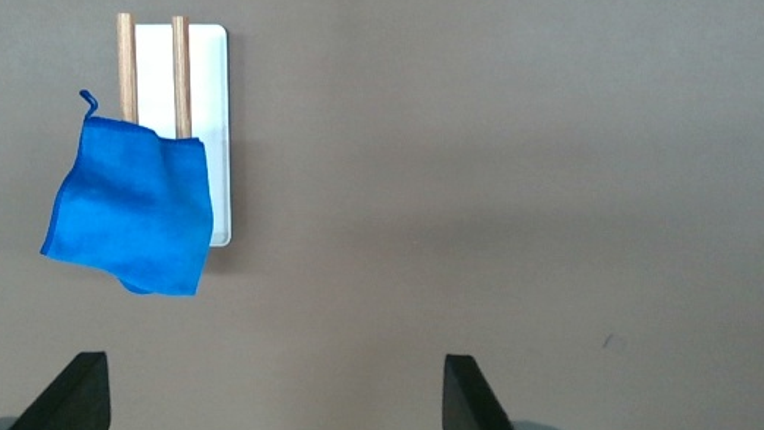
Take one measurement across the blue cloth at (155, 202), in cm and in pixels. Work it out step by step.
Physical size ≈ 13.1 cm
Edges: (64, 180), (212, 217)
Apparent size = √((212 − 64)² + (217 − 180)²) = 153 px
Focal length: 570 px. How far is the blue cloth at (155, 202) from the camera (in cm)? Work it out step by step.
Depth = focal length × physical size / apparent size = 570 × 13.1 / 153 = 48.8 cm
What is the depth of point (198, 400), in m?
0.673
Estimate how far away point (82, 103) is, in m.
0.616
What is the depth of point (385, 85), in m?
0.623
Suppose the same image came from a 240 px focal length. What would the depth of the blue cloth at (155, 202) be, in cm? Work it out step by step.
Depth = focal length × physical size / apparent size = 240 × 13.1 / 153 = 20.5 cm
